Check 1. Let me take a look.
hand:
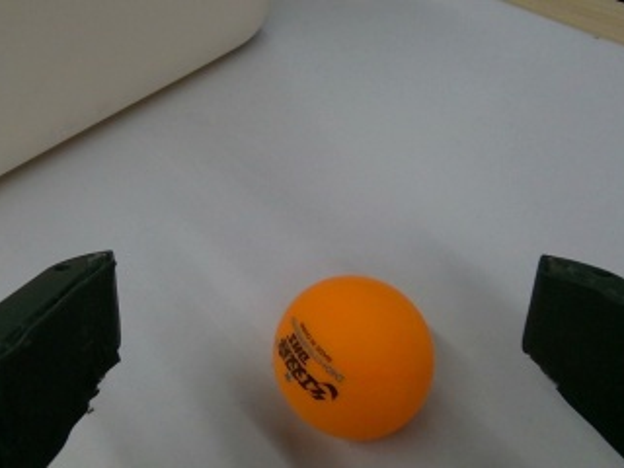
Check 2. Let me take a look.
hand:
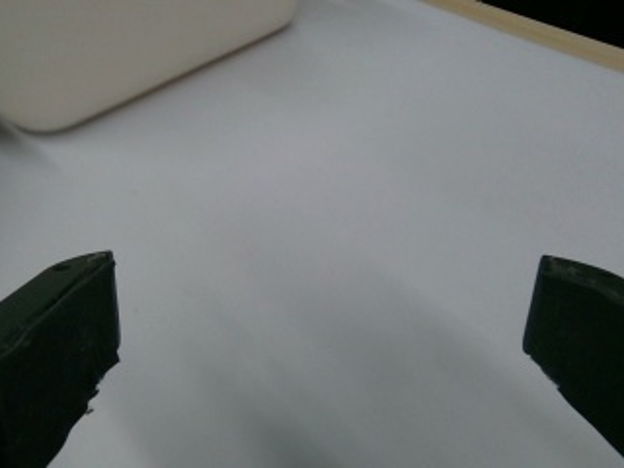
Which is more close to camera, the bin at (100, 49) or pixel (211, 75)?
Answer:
I'd say the bin at (100, 49).
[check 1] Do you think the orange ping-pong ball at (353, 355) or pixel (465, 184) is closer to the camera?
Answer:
the orange ping-pong ball at (353, 355)
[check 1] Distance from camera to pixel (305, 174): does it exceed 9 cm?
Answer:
Yes.
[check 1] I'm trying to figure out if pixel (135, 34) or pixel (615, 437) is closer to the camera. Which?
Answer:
It's pixel (615, 437).
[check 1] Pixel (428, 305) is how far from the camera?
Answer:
It's roughly 14.1 cm from the lens.
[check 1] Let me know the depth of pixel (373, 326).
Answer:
I'd estimate 9.6 cm.
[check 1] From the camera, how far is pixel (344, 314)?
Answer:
Somewhere near 9.8 cm.
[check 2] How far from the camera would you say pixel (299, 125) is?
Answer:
About 27.1 cm from the camera.
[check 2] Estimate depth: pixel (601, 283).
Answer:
That's 7.9 cm.
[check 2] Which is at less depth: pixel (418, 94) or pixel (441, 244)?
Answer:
That's pixel (441, 244).
